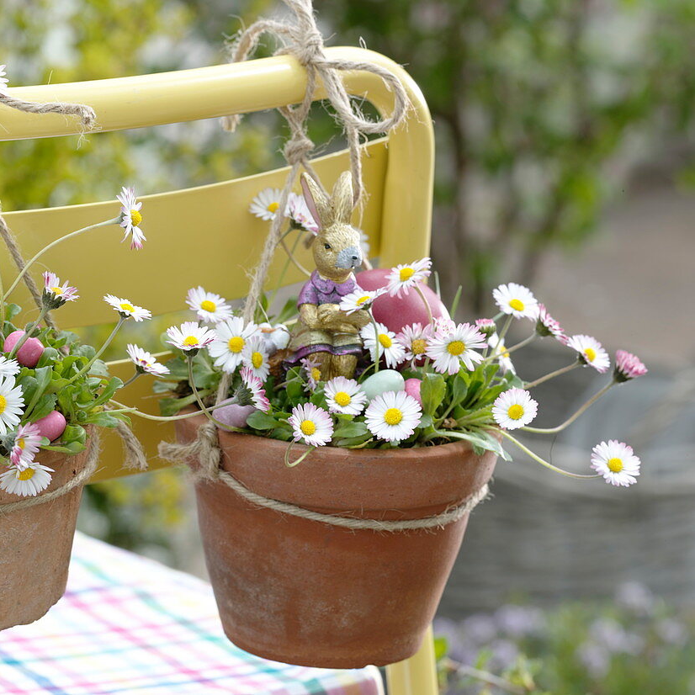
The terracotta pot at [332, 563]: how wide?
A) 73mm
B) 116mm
B
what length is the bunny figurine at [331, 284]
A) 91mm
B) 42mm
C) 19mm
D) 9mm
A
